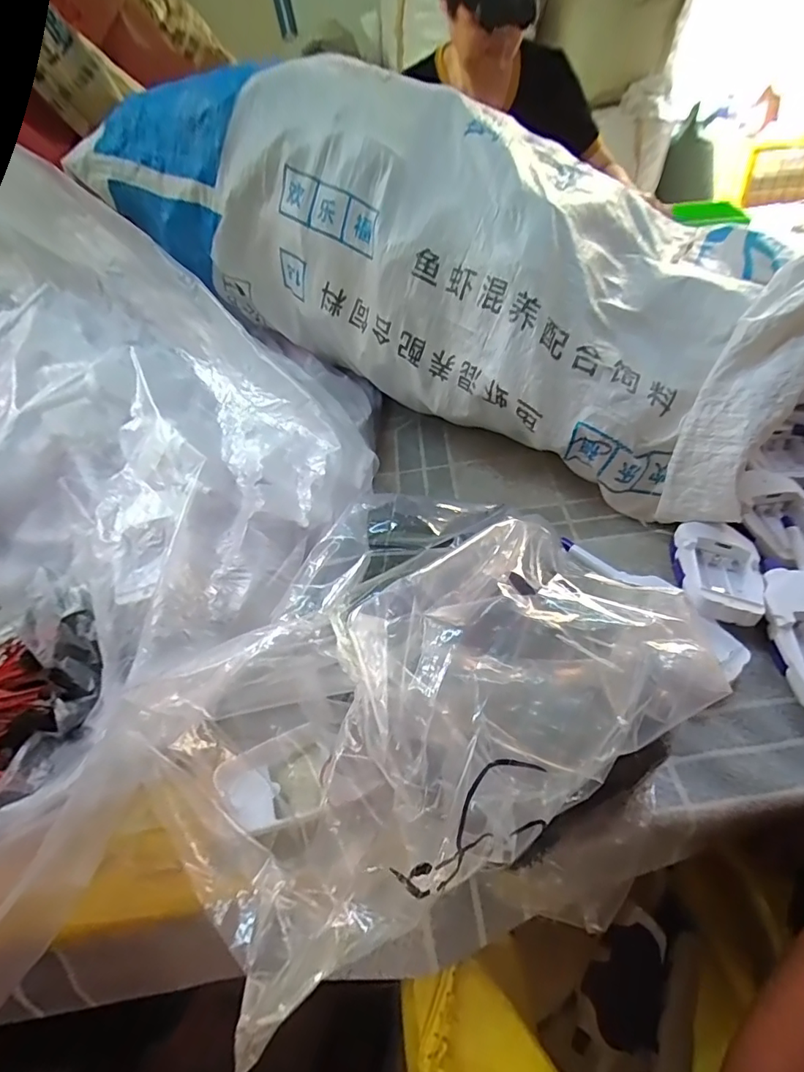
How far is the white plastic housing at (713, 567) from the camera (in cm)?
40.3
